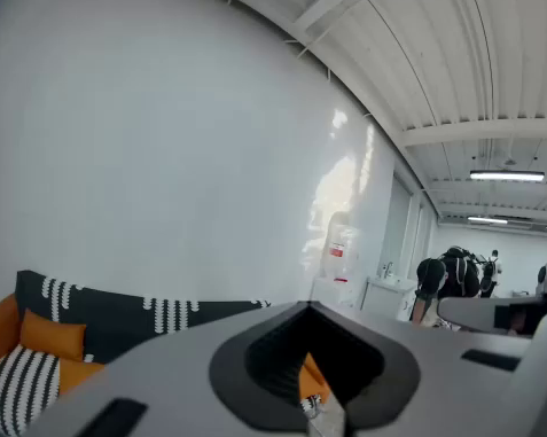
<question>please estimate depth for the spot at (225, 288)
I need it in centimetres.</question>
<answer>100.7 centimetres</answer>
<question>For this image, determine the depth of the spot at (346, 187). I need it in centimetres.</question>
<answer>146.6 centimetres</answer>
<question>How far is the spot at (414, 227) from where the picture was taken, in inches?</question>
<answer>105.7 inches</answer>
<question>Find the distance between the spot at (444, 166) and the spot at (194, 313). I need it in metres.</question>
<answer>3.660 metres</answer>
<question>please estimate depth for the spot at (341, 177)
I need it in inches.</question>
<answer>55.7 inches</answer>
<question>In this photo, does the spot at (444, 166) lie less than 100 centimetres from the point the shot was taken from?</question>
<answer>No</answer>
